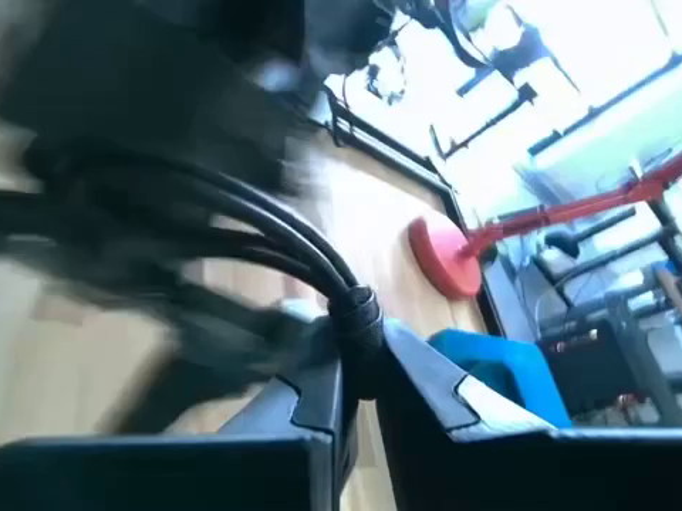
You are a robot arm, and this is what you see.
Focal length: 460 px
What's the z-distance of the spot at (x=594, y=349) from the camera?
Answer:
9.9 feet
Between the spot at (x=486, y=427) and the spot at (x=623, y=415), which is at greater depth?
Answer:
the spot at (x=623, y=415)
Distance of the spot at (x=371, y=117) from the lens?
Answer:
2.5 feet
If I'm looking through this camera, how far away is the spot at (x=577, y=386)?
Answer:
9.5 feet
Which is at a greater distance from the camera, the spot at (x=669, y=84) or the spot at (x=519, y=222)?
Answer:
the spot at (x=669, y=84)
Tell me the distance between the spot at (x=623, y=415) and the spot at (x=577, y=386).
Answer:
0.9 feet
